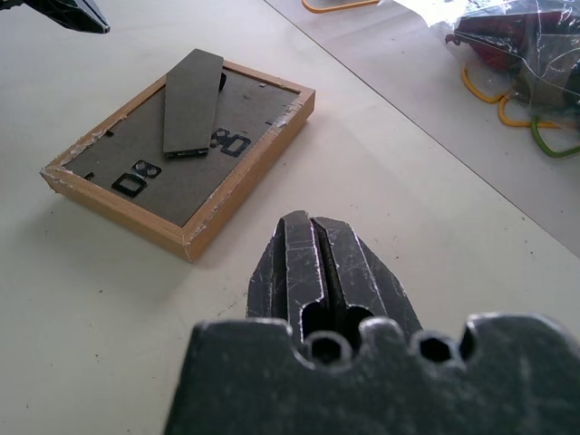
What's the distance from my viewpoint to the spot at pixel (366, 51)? 0.373 meters.
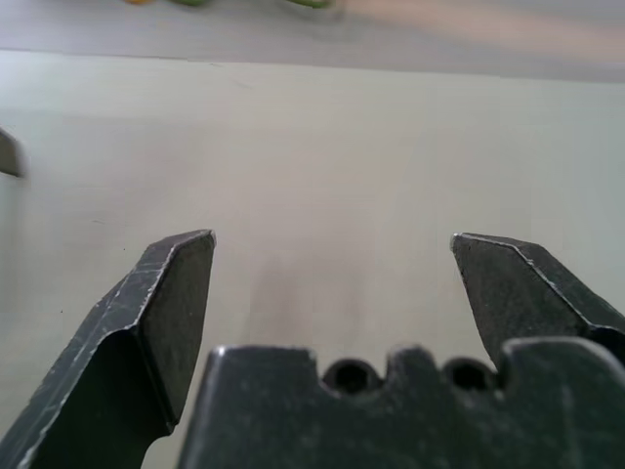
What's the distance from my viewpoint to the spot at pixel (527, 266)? 0.071 meters.
